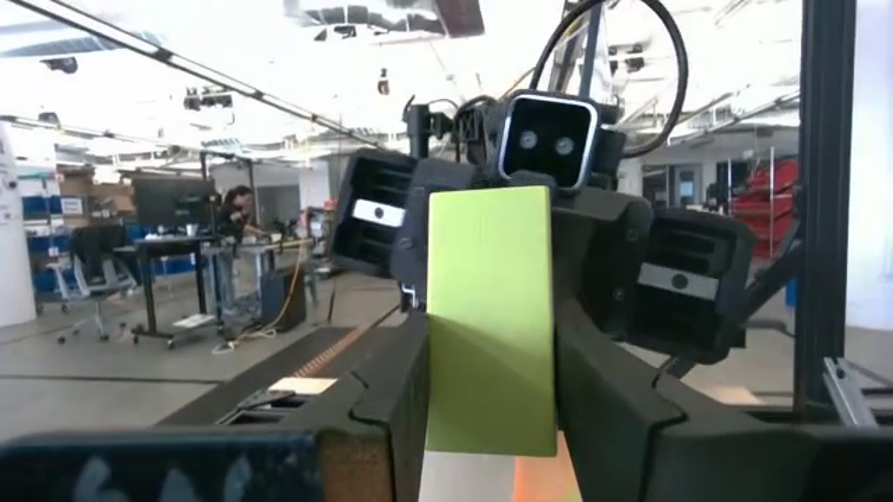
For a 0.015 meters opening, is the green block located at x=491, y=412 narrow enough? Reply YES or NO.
NO
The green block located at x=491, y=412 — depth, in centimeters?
The green block located at x=491, y=412 sits about 10 centimeters away.
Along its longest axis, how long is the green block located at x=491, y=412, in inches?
That's around 2 inches.
